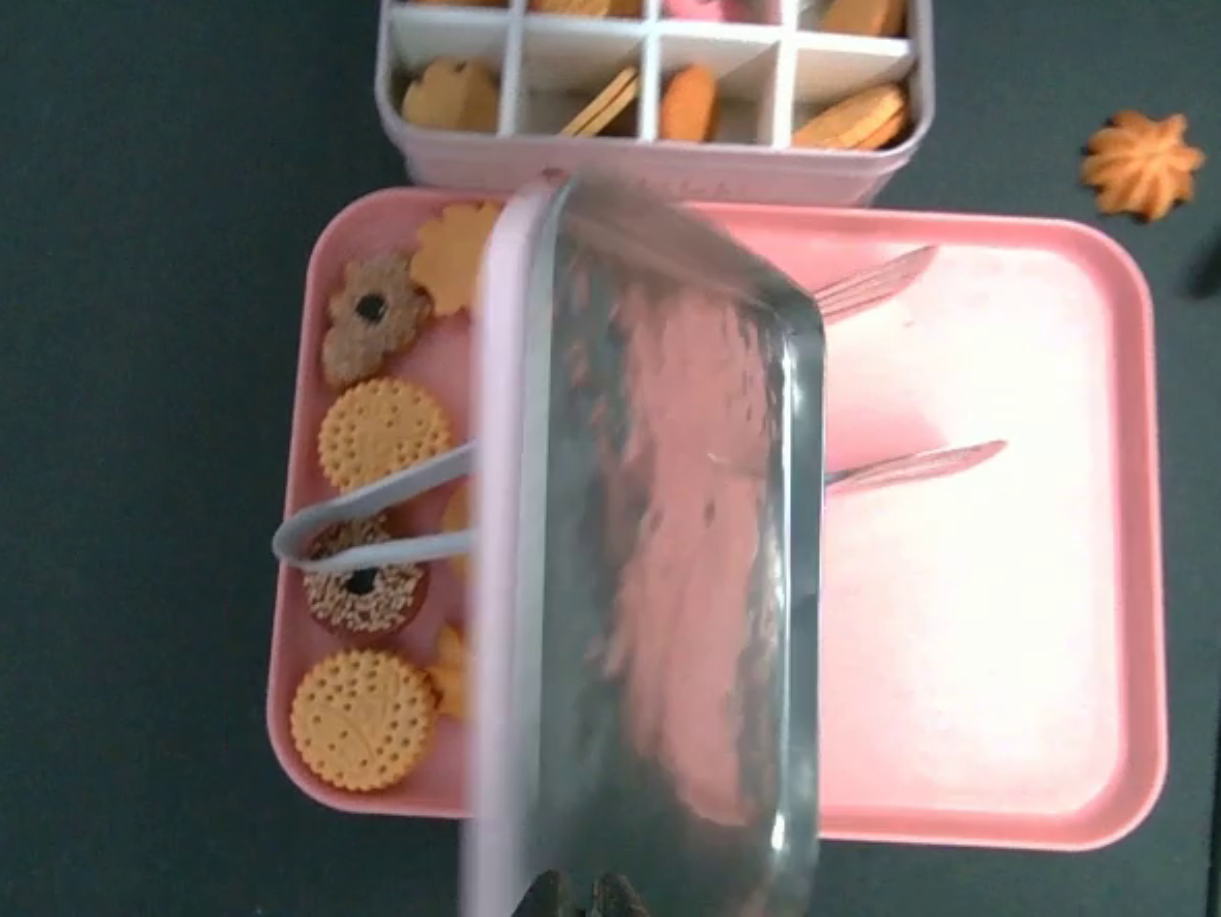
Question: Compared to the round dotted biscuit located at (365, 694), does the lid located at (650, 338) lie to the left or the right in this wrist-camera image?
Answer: right

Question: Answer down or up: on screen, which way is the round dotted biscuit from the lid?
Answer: down

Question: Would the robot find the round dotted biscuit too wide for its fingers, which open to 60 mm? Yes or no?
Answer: no

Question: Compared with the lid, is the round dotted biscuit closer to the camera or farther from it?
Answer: farther

